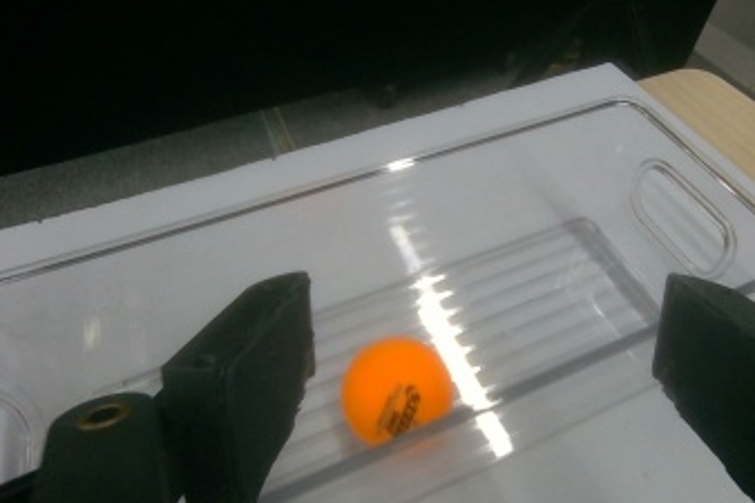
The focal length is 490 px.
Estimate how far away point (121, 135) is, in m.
1.102
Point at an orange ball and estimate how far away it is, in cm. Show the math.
Position in the image: (398, 383)
Endpoints: (344, 407), (442, 365)
Apparent size = sqrt((442 - 344)^2 + (407 - 365)^2) = 107 px
True size ≈ 3.7 cm
Depth = focal length * true size / apparent size = 490 * 3.7 / 107 = 16.9 cm
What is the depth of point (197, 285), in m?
0.184
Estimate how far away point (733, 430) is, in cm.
7.7
